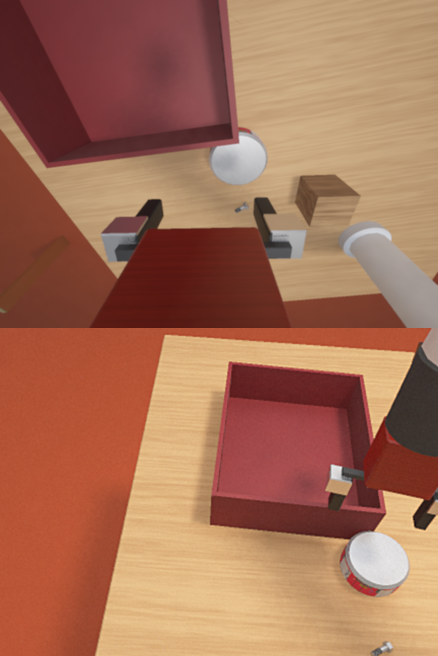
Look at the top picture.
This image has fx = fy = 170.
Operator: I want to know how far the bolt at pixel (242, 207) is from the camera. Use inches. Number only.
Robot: 12
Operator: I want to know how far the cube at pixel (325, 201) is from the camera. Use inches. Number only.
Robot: 9
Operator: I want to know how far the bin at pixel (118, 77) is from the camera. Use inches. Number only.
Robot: 9
